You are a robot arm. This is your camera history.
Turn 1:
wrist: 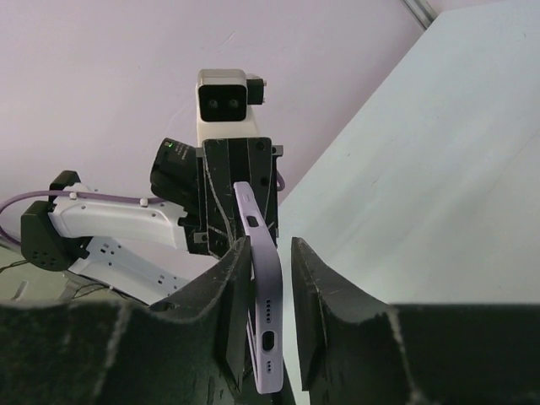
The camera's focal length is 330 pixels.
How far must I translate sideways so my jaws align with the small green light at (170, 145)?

11.6 centimeters to the left

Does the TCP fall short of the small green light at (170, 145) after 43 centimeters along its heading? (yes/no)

No

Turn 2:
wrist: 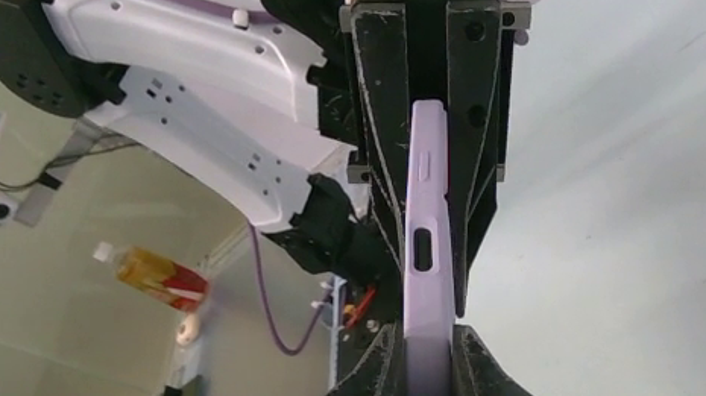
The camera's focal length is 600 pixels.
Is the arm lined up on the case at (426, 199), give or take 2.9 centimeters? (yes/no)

Yes

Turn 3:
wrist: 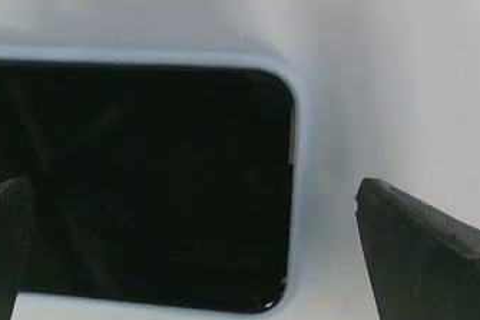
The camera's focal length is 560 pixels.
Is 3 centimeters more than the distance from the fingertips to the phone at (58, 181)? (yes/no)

No

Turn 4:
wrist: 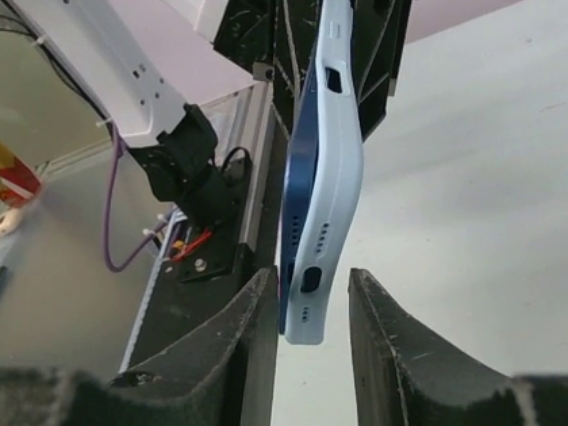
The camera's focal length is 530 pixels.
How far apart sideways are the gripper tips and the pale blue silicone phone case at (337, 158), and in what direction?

0.6 centimeters to the right

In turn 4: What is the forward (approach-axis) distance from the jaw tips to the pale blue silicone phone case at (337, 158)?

1.3 centimeters

